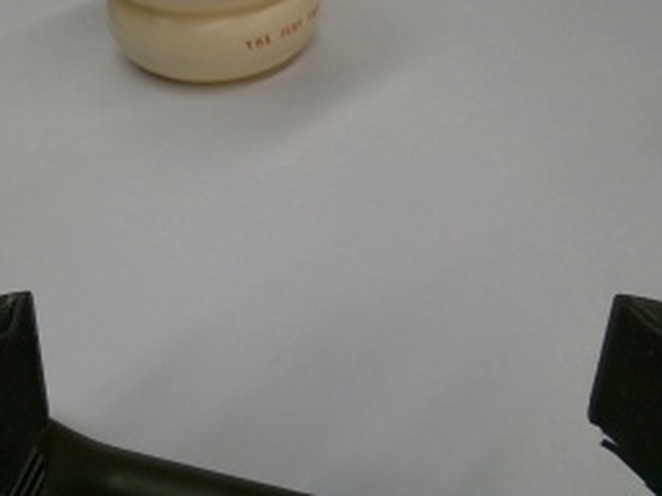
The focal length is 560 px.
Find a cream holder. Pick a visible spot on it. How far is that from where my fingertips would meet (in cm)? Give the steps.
Where the fingertips would meet: at (327, 347), depth ~ 11.4 cm
Cream holder: at (192, 40), depth ~ 24.0 cm
Forward = object depth - fingertip depth = 24.0 - 11.4 = 12.6 cm
Right of the fingertips ~ -4.7 cm
Down from the fingertips ~ -12.4 cm
Total distance = sqrt(forward**2 + right**2 + down**2) = sqrt(12.6**2 + (-4.7)**2 + (-12.4)**2) = 18.3 cm
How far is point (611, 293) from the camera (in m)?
0.181
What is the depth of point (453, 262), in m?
0.192
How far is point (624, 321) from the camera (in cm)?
8.3
